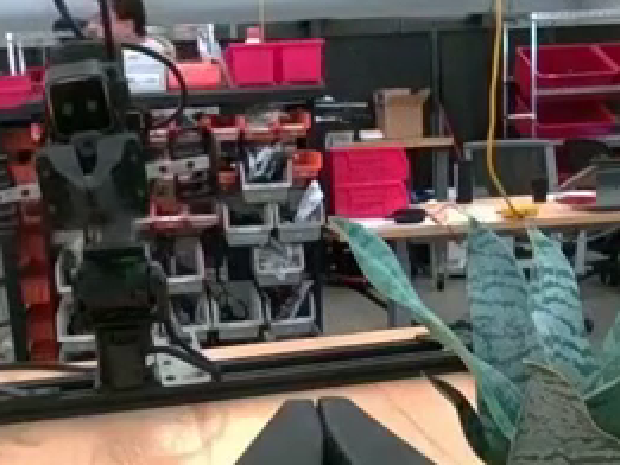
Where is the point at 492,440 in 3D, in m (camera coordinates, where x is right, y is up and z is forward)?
(0.075, -0.087, 0.320)

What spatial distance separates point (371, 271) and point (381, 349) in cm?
51.5

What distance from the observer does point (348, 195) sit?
101.49 inches

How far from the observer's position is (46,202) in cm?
53.2

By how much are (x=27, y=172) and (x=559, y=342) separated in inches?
15.49

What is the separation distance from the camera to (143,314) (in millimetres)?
729

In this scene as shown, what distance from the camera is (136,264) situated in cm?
70.6

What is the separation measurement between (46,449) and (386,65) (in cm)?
403.9

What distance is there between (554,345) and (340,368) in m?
0.440

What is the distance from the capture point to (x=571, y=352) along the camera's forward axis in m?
0.334

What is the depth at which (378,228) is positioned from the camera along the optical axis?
2.497m

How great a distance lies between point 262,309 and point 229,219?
30.3 centimetres

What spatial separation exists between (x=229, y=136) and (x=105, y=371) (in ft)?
5.404

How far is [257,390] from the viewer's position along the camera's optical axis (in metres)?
0.733

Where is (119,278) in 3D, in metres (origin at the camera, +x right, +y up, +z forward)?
(-0.178, -0.044, 0.699)

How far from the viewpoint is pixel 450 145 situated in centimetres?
386.8

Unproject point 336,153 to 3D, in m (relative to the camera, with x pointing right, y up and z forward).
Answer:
(0.075, 0.252, 2.538)

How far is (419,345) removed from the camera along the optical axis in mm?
828
